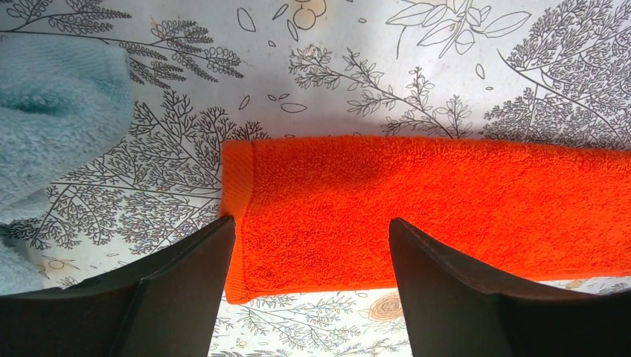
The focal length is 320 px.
The left/right gap between the gripper fingers and the orange towel seen at (524,204) measures 130 mm right.
Moving straight along its axis, the tool tip reaches the level of the orange towel seen at (524,204) after 34 mm.
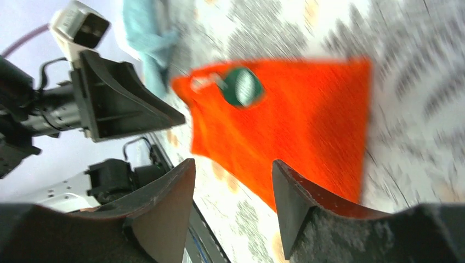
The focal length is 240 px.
The left/right gap between the gripper fingers and the orange towel seen at (299,126) measures 52 mm right.
Moving straight along its axis, the tool tip reaches the level of the orange towel seen at (299,126) after 44 mm.
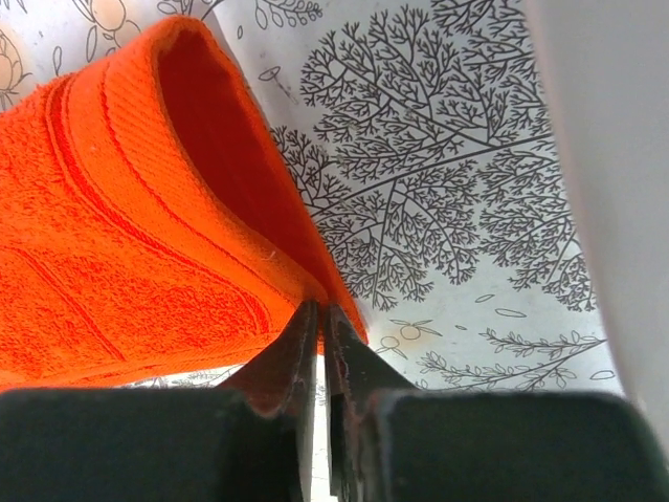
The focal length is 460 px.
The left/right gap between the gripper fingers and the orange towel seen at (102,254) measures 73 mm left.
Moving straight along its axis, the tool tip reaches the level of the orange towel seen at (102,254) after 15 mm.
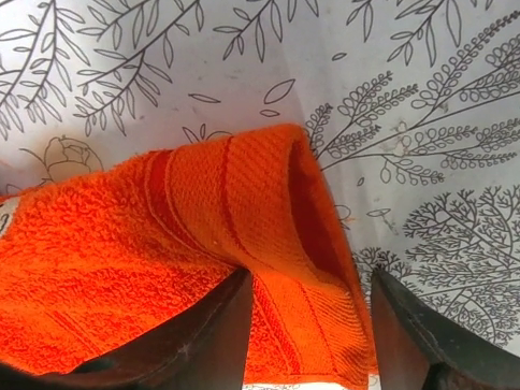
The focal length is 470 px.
The left/right gap between the gripper fingers and the orange towel seen at (29,278) measures 82 mm left.
